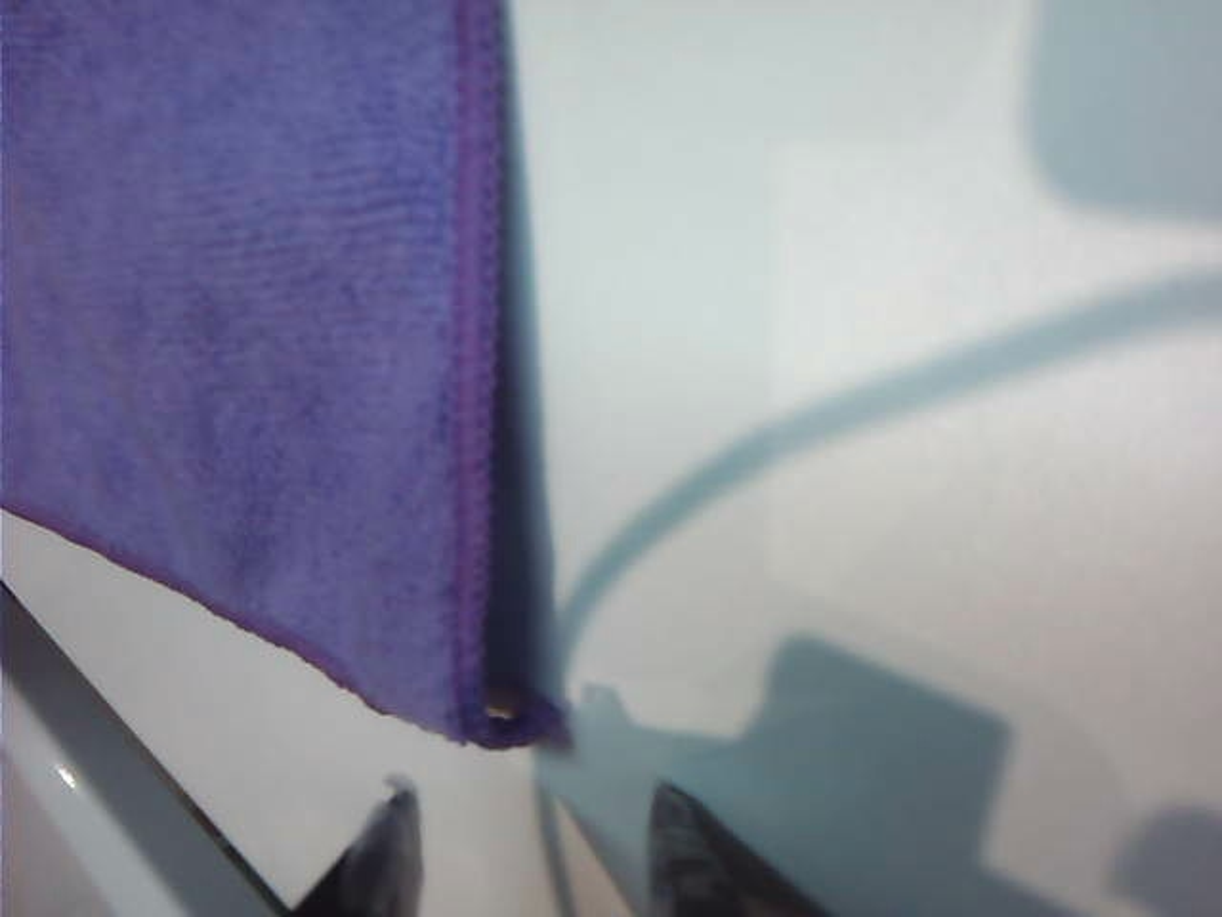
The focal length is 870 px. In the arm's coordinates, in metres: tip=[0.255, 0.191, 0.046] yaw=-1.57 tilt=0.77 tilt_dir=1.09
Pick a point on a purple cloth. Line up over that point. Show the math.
Purple cloth: pixel (252, 186)
Spot straight below the gripper: (644, 731)
Offset right in the picture: about -0.063 m
Offset up in the picture: about 0.067 m
Picture right, in the arm's axes = (cos(yaw), sin(yaw)) = (cos(-1.57), sin(-1.57)) = (0.001, -1.000)
Picture up, in the arm's axes = (-sin(yaw), cos(yaw)) = (1.000, 0.001)
Move = offset right * picture right + offset up * picture up = -0.063 * (0.001, -1.000) + 0.067 * (1.000, 0.001) = (0.067, 0.063) m
Target = tip + move = (0.255, 0.191) + (0.067, 0.063) = (0.322, 0.254) m
Distance to move = sqrt(0.067^2 + 0.063^2) = 0.092 m
Lined up to begin with (within 0.02 m)? 0.092 >= 0.02, so no
